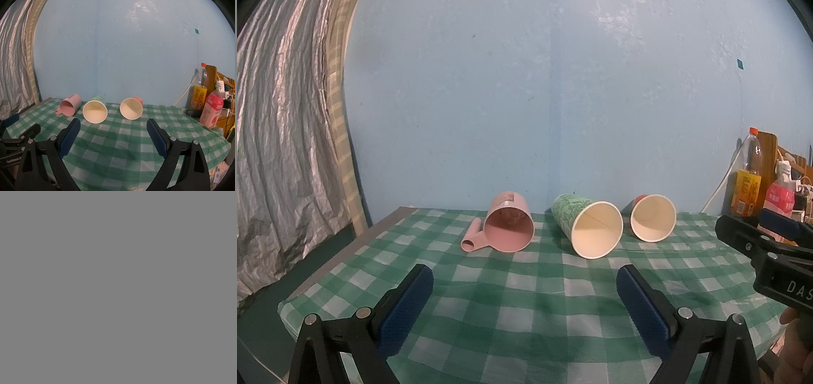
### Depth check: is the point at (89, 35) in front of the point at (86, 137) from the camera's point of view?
Nope

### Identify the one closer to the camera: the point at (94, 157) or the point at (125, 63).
point at (94, 157)

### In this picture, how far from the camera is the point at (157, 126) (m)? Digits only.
0.089

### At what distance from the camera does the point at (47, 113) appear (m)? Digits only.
0.327

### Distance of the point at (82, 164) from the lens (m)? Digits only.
0.151

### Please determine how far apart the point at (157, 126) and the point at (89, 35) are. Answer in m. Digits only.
0.462

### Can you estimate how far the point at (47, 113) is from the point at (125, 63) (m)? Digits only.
0.429

